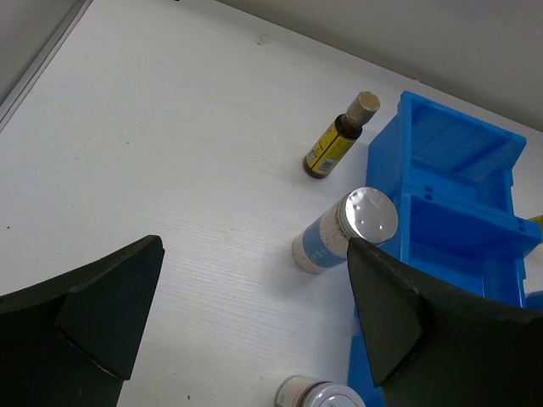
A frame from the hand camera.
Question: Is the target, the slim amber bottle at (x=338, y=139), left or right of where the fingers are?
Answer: right

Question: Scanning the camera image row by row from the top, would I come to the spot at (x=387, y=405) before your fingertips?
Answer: no

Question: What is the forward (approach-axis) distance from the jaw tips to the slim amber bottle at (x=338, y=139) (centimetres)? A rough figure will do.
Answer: 24 centimetres

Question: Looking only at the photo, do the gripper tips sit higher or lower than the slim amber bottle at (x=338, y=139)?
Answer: lower

